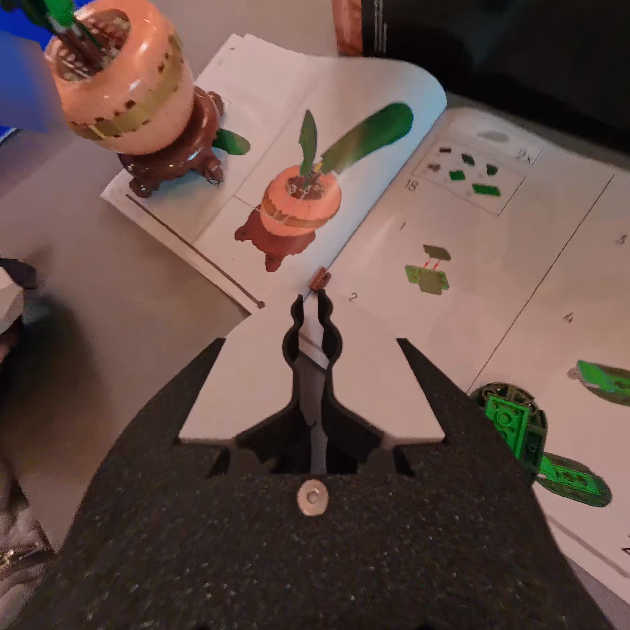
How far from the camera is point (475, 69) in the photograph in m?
0.152

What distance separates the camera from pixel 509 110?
0.158 m

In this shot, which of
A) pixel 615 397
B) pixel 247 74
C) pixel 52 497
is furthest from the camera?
pixel 247 74

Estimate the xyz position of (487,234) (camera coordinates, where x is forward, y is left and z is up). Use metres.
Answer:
(0.146, -0.095, 0.044)

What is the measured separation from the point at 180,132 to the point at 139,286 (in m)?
0.106

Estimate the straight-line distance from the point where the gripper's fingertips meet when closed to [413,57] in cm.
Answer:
16.7

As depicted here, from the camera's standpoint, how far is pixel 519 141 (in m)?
0.151

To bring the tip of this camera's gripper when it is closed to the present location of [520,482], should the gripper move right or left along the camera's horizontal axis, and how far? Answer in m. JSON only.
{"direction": "right", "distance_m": 0.045}

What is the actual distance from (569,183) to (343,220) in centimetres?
12.2

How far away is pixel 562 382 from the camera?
0.407 feet

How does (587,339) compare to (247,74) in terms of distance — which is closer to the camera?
(587,339)

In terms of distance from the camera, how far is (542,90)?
0.459 feet

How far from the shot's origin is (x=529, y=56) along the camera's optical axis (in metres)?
0.132

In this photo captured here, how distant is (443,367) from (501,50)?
16.7cm

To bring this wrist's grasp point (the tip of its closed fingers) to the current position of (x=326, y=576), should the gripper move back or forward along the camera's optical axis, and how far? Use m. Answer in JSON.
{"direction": "back", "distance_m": 0.103}

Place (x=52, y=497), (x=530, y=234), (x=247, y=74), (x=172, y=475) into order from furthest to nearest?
(x=247, y=74), (x=52, y=497), (x=530, y=234), (x=172, y=475)

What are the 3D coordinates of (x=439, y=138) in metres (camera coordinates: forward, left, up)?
(0.161, -0.076, 0.108)

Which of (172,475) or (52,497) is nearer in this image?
(172,475)

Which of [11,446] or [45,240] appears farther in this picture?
[45,240]

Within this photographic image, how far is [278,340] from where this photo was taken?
0.093 m

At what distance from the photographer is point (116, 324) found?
0.187 m

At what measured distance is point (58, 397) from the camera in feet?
0.602

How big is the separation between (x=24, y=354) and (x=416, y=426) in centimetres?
27.8

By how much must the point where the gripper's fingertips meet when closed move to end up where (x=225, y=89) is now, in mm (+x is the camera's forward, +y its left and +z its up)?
(71, 71, 172)

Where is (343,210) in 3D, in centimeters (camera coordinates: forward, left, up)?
(15.5, -1.7, 6.1)

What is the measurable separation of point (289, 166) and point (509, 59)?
12.9 cm

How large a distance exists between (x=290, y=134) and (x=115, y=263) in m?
0.160
